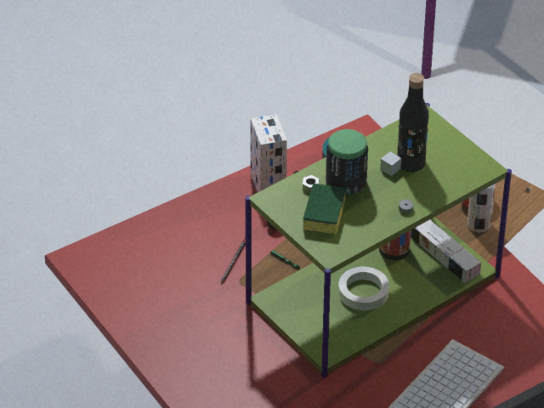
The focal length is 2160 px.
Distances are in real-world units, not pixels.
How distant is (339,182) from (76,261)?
67.6 centimetres

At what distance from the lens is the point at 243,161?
5.881 m

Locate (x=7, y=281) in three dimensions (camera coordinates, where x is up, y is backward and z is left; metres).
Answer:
(-0.200, -5.548, 0.679)

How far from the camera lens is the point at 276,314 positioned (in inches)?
181.17

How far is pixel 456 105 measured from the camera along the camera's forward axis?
605.2 cm

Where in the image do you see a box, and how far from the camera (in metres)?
(268, 151), 4.784 metres

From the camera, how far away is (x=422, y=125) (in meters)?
4.407

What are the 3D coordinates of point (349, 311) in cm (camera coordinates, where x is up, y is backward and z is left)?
(-22.9, -461.0, -16.6)

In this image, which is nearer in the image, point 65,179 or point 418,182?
point 418,182

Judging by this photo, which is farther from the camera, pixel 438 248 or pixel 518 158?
pixel 518 158

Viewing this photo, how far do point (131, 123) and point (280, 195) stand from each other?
162.0cm

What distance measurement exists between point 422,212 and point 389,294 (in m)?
0.305

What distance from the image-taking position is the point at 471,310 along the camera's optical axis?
463.6 cm

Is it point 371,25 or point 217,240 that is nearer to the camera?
point 217,240

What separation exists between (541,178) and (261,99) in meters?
0.825

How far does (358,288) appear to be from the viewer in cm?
465.9

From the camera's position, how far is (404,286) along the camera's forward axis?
4663 millimetres

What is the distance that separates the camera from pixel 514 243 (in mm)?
5656
